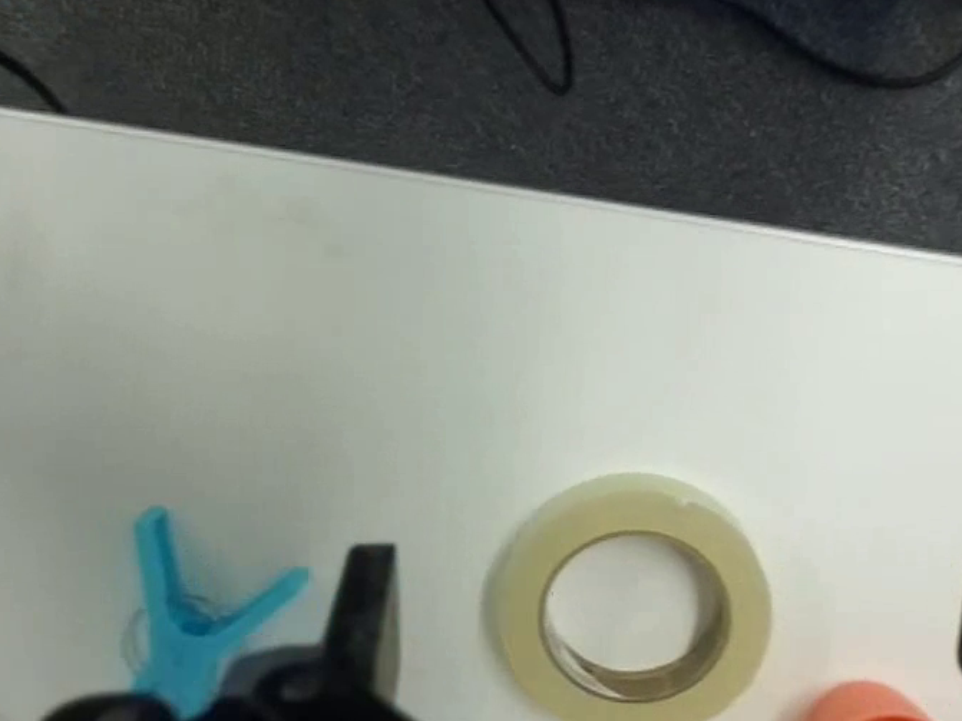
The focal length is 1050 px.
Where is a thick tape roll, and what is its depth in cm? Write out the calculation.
Pixel: (637, 703)
Edges: (511, 667), (751, 547)
Apparent span = √((751 - 511)² + (667 - 547)²) = 268 px
Actual span ≈ 11.6 cm
Depth = focal length × actual span / apparent span = 1050 × 11.6 / 268 = 45.4 cm
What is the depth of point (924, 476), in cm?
45.4
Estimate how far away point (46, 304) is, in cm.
46.8
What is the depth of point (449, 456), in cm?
47.0
